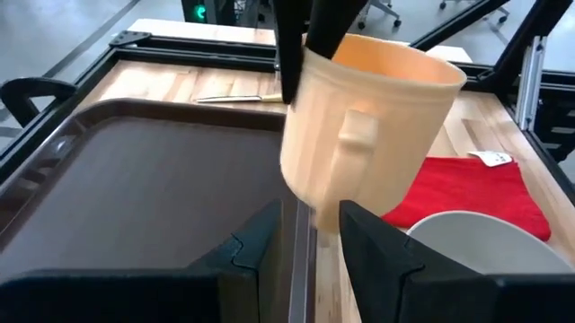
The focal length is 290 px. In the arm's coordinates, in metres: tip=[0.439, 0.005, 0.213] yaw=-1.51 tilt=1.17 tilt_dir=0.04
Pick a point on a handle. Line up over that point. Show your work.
Handle: pixel (355, 148)
Where the gripper would land: below the image
Error right in the image ≈ 0.020 m
Error up in the image ≈ 0.038 m
Image right, in the arm's axes = (cos(yaw), sin(yaw)) = (cos(-1.51), sin(-1.51)) = (0.061, -0.998)
Image up, in the arm's axes = (-sin(yaw), cos(yaw)) = (0.998, 0.061)
Move = error right × image right + error up × image up = 0.020 × (0.061, -0.998) + 0.038 × (0.998, 0.061) = (0.039, -0.018) m
New position = tip + move = (0.439, 0.005) + (0.039, -0.018) = (0.478, -0.013) m
Length of the move = √(0.039² + (-0.018)²) = 0.043 m
Lined up before moving (within 0.02 m)? 0.043 ≥ 0.02, so no
